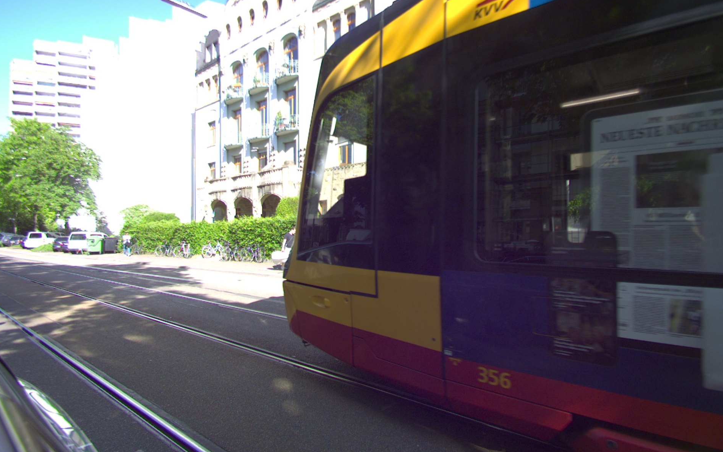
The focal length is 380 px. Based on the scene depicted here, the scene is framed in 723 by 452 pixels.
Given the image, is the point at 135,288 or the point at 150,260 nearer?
the point at 135,288

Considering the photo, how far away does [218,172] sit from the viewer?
102ft

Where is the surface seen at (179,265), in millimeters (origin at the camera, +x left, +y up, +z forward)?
(8974, -1889, 18566)

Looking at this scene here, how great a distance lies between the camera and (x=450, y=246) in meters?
2.58

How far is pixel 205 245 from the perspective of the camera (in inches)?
861

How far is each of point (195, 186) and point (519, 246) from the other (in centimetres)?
3500

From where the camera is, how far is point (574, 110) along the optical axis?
2104 millimetres

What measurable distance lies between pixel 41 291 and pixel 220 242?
12725 mm

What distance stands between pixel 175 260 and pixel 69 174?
23.6 metres

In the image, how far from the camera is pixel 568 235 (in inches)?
81.5

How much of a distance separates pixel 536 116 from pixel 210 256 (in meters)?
22.0

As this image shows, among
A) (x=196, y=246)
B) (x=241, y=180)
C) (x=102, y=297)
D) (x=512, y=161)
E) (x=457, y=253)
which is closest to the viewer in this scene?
(x=512, y=161)

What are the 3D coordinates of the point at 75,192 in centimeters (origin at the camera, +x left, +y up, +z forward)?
(3022, 339, 3944)

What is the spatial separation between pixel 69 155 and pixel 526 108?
48583 mm

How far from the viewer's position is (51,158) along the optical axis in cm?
3568

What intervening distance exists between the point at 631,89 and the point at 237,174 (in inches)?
1058

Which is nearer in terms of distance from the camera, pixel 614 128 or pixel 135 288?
pixel 614 128

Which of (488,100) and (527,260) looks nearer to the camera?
(527,260)

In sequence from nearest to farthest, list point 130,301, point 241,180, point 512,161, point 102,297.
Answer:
1. point 512,161
2. point 130,301
3. point 102,297
4. point 241,180

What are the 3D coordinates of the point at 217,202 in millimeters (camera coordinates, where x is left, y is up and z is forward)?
(10770, 1685, 28060)

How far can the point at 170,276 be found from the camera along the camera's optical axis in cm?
1393

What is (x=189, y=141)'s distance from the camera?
3874 cm

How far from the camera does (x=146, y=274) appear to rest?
582 inches
